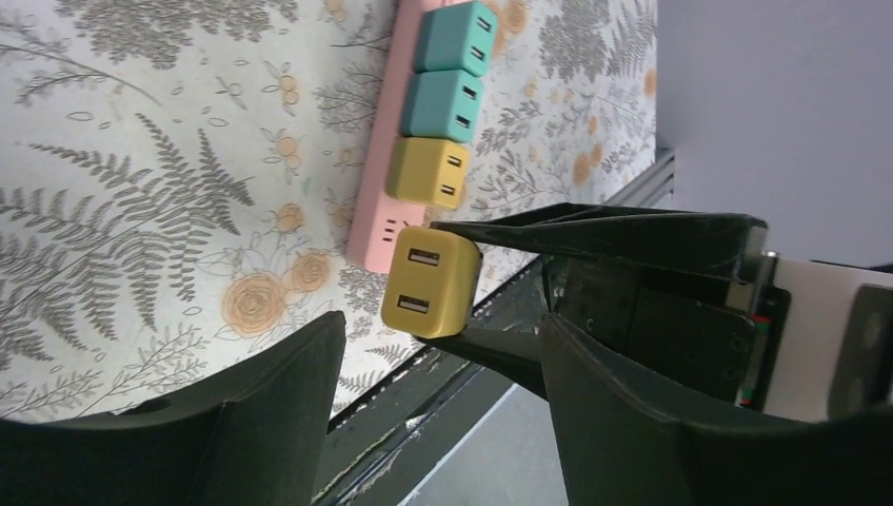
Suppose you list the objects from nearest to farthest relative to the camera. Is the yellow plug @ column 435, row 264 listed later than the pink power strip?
no

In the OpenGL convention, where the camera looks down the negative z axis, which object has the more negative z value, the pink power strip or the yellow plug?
the pink power strip

